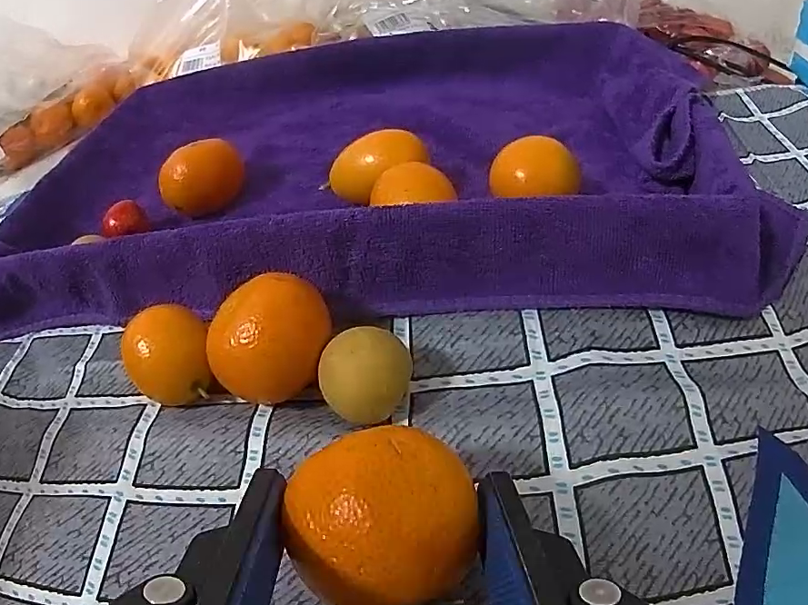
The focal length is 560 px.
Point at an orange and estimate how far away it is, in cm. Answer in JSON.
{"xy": [379, 513], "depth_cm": 9.8}
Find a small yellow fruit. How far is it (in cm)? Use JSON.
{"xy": [364, 370], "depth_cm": 14.9}
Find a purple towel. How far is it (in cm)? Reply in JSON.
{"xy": [672, 223], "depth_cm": 15.1}
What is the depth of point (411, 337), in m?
0.180
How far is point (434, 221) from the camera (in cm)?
16.5
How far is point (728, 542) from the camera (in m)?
0.110
